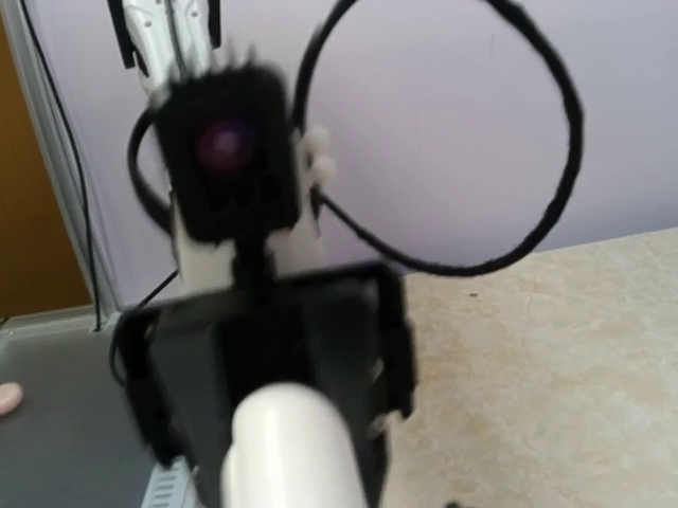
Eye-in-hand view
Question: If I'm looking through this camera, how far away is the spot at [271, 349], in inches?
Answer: Around 6.5 inches.

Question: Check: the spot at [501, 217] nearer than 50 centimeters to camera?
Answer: Nope

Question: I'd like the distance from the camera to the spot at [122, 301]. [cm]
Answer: Estimated at 81.3 centimeters.

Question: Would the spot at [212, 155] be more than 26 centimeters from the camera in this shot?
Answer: Nope

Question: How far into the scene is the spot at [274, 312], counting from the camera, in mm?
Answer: About 163 millimeters from the camera.

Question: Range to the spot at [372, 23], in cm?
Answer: 66.6 centimeters or so.

